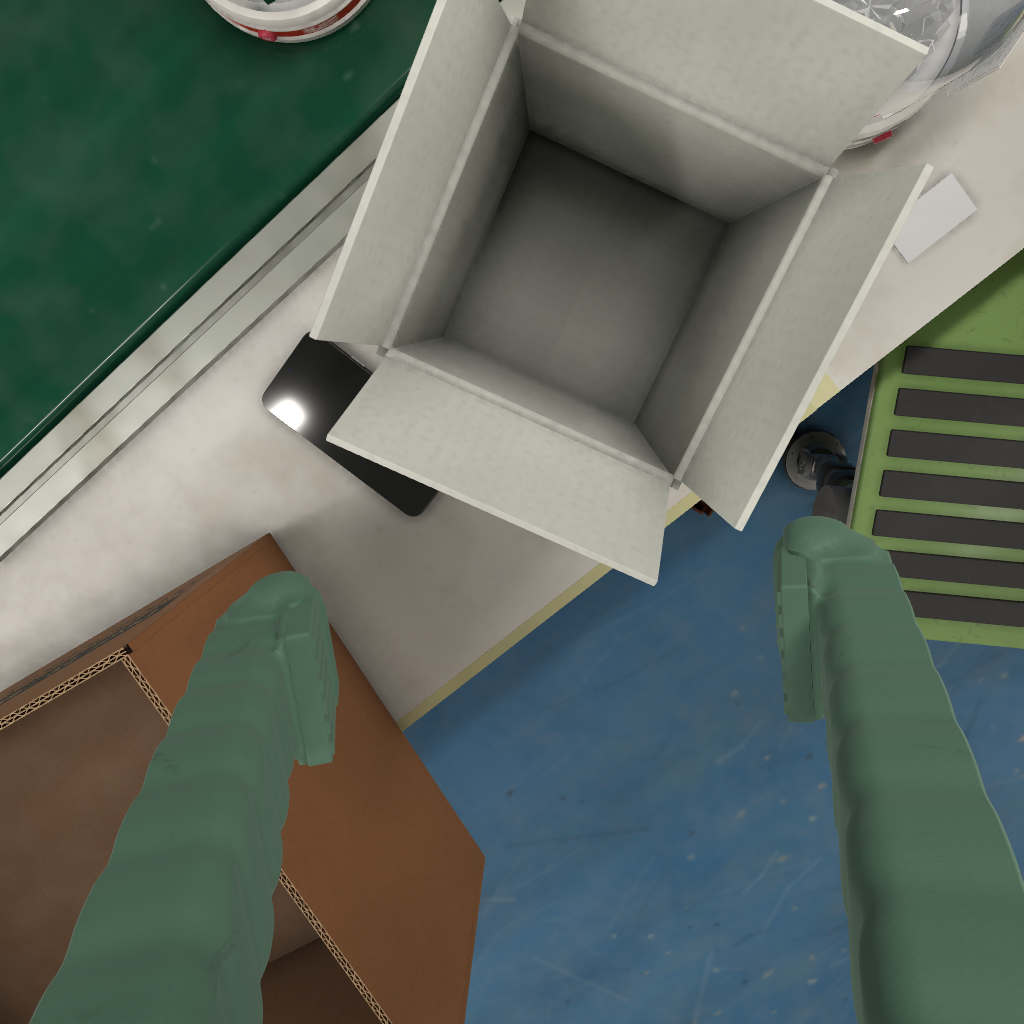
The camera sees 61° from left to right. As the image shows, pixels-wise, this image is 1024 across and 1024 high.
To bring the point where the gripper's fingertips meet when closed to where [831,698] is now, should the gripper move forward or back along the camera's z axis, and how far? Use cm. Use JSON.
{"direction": "back", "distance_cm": 8.7}

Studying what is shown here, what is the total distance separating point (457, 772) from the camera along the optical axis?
1571 millimetres

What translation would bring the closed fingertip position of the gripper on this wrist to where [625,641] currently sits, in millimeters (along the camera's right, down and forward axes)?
(185, 193, 1269)

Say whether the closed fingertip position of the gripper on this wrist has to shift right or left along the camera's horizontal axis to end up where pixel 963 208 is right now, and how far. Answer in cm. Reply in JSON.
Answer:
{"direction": "right", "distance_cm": 30.9}

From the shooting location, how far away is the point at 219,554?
0.707 meters

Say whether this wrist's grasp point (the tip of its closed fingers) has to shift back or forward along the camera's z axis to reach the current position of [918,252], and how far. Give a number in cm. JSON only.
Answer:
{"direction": "forward", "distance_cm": 39.6}

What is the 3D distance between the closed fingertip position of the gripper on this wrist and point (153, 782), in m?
0.115

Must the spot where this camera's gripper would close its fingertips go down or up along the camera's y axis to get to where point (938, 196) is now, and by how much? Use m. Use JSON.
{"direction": "up", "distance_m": 0.251}

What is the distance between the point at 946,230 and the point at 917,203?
0.029 m

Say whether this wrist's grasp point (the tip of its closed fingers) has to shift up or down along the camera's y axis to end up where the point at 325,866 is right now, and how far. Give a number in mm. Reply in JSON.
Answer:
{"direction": "down", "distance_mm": 185}

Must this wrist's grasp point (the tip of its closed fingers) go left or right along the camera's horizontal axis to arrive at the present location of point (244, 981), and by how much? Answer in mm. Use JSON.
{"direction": "left", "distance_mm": 44}

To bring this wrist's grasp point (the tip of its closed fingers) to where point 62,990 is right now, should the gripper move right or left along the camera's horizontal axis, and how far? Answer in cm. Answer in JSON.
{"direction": "left", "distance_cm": 5.8}

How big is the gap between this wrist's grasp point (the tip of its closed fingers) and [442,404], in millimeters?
202

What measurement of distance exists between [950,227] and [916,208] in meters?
0.028

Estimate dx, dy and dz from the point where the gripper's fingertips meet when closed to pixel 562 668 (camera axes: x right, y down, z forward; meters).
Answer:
(0.078, 0.242, 1.285)

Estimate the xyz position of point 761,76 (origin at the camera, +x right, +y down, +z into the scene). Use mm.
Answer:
(104, -181, 364)

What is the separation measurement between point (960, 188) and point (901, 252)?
56 mm

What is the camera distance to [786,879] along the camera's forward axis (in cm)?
158.8

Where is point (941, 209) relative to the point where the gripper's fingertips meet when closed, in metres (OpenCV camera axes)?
(0.294, -0.243, 0.387)

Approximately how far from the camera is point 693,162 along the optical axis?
1.626ft
